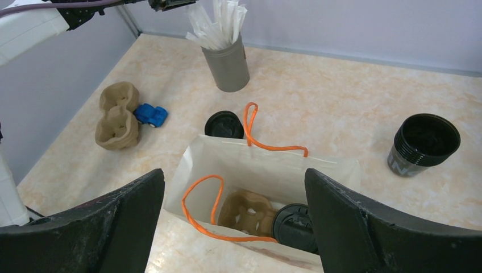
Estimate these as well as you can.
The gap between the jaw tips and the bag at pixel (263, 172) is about 0.25 metres.
